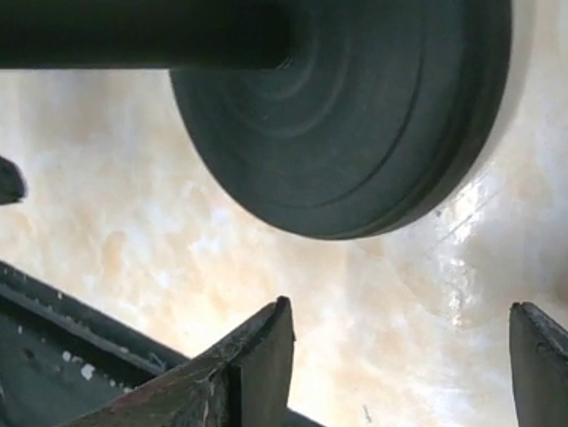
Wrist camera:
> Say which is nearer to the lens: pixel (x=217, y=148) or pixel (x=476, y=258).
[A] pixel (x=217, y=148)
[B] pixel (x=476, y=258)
[B] pixel (x=476, y=258)
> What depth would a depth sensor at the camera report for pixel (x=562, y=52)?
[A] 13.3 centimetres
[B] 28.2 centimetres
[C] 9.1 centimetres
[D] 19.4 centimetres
[A] 13.3 centimetres
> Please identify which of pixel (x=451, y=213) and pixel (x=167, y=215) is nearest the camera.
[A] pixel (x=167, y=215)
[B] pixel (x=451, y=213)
[B] pixel (x=451, y=213)
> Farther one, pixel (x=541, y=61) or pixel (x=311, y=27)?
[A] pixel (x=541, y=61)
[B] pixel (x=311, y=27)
[B] pixel (x=311, y=27)
